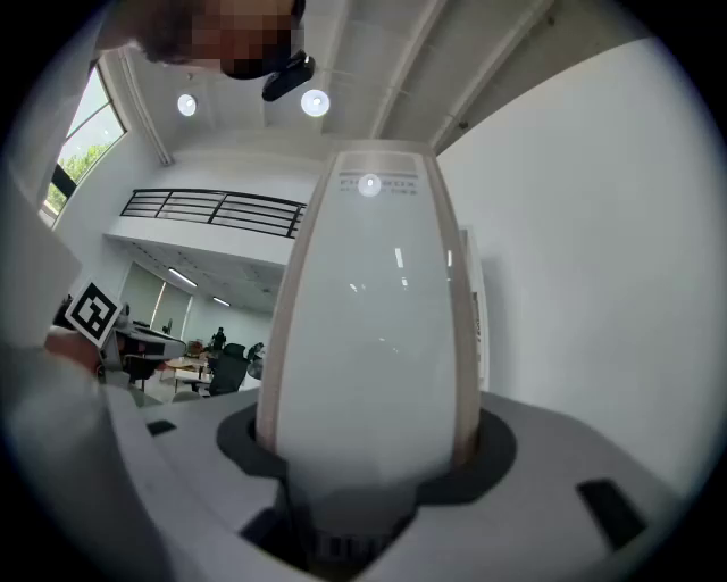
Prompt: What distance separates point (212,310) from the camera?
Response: ~472.2 cm

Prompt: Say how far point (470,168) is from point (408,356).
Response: ~147.2 cm

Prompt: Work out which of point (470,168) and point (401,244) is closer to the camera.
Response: point (401,244)

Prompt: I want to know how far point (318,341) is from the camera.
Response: ~6.9 cm

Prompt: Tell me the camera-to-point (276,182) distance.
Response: ~289.0 cm

